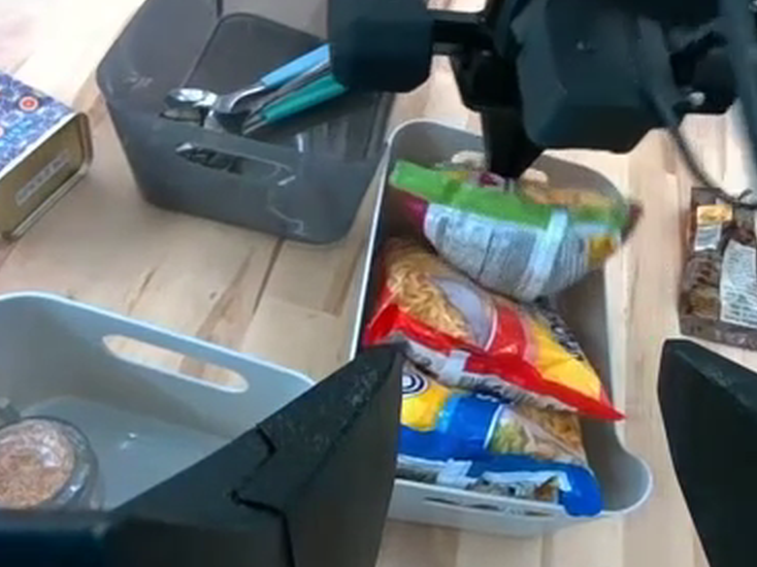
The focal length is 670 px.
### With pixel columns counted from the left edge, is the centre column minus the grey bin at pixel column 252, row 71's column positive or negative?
positive

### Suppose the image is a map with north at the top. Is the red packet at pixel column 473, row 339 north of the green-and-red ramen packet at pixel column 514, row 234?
no

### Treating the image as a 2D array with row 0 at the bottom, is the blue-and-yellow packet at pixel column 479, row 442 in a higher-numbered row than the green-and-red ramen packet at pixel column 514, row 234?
no

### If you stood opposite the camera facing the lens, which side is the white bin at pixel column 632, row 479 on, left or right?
left

